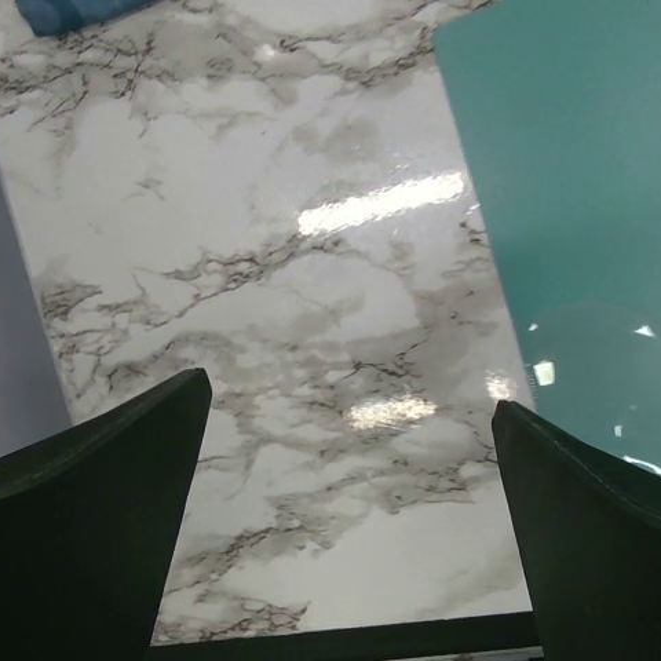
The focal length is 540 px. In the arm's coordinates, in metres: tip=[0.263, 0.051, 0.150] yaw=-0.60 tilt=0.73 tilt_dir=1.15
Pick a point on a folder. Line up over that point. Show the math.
Folder: at (638, 207)
Going straight down, the gripper lands at: (396, 331)
Gap right in the image ≈ 0.118 m
Gap up in the image ≈ 0.063 m
Image right, in the arm's axes = (cos(yaw), sin(yaw)) = (cos(-0.60), sin(-0.60)) = (0.825, -0.565)
Image up, in the arm's axes = (-sin(yaw), cos(yaw)) = (0.565, 0.825)
Move = gap right * image right + gap up * image up = 0.118 * (0.825, -0.565) + 0.063 * (0.565, 0.825) = (0.133, -0.015) m
Target = tip + move = (0.263, 0.051) + (0.133, -0.015) = (0.396, 0.036) m
Length of the move = sqrt(0.133^2 + (-0.015)^2) = 0.134 m
Lined up to begin with (within 0.02 m)? 0.134 >= 0.02, so no
